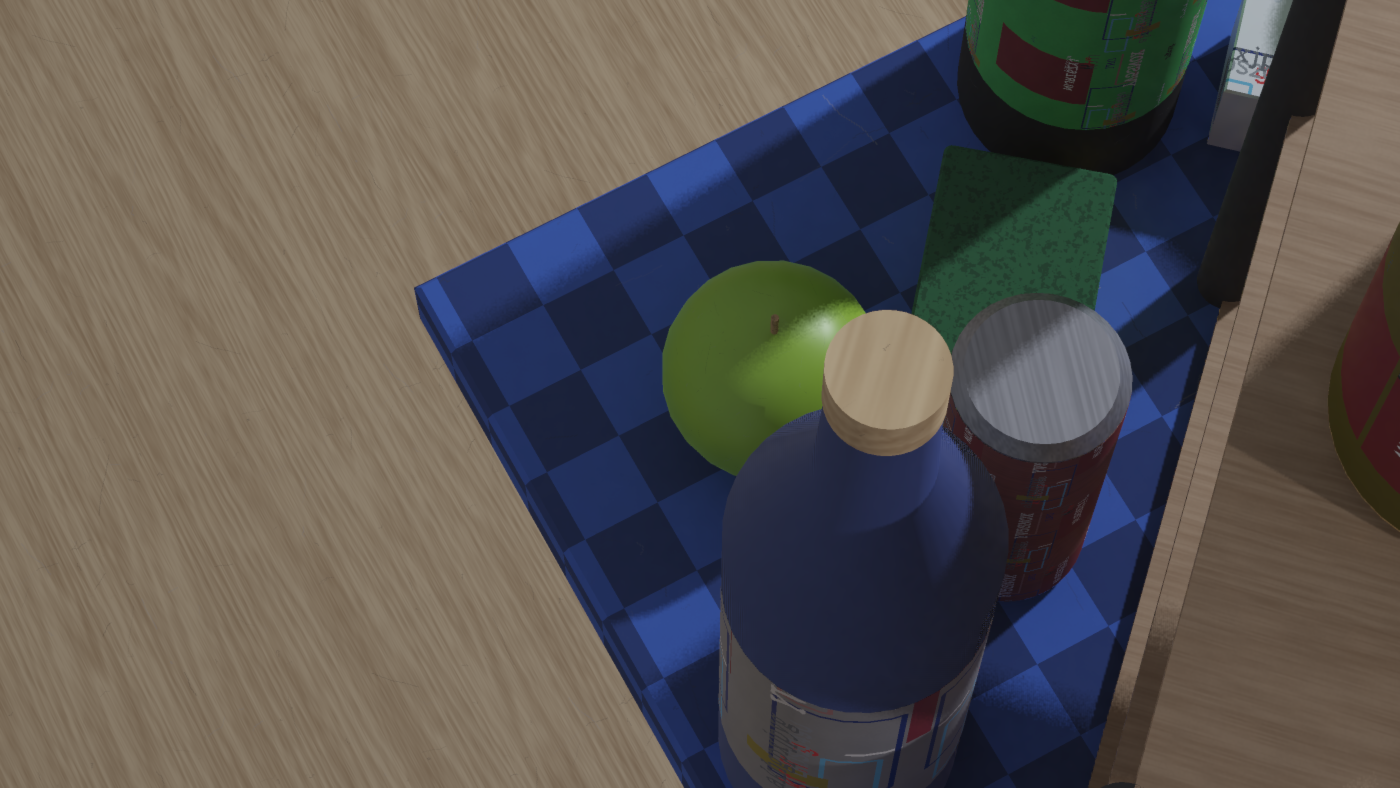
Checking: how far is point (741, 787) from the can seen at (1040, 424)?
roughly 164 millimetres
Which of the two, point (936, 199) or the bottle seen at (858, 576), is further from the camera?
point (936, 199)
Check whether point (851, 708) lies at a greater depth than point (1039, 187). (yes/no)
no
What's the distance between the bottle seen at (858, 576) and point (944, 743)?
roughly 146 millimetres
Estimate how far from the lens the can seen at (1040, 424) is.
roughly 921 millimetres
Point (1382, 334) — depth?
roughly 705 millimetres
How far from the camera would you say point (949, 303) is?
roughly 1045 millimetres
